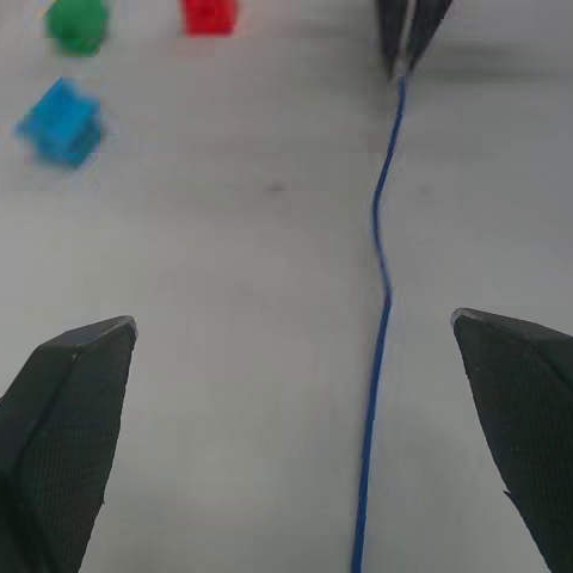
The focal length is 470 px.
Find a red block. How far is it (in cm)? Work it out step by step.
Position in the image: (207, 17)
Endpoints: (185, 17), (235, 17)
Span in the image = 235 - 185 = 50 px
Actual span ~ 3.0 cm
Distance from the camera = focal length * actual span / span in the image = 470 * 3.0 / 50 = 28.2 cm
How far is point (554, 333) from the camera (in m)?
0.078
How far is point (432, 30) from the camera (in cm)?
19.9
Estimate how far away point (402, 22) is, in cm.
19.7
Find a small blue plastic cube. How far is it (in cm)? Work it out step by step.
Position in the image: (63, 125)
Endpoints: (39, 155), (89, 99)
Span in the image = sqrt((89 - 39)**2 + (155 - 99)**2) = 75 px
Actual span ~ 3.8 cm
Distance from the camera = focal length * actual span / span in the image = 470 * 3.8 / 75 = 23.8 cm
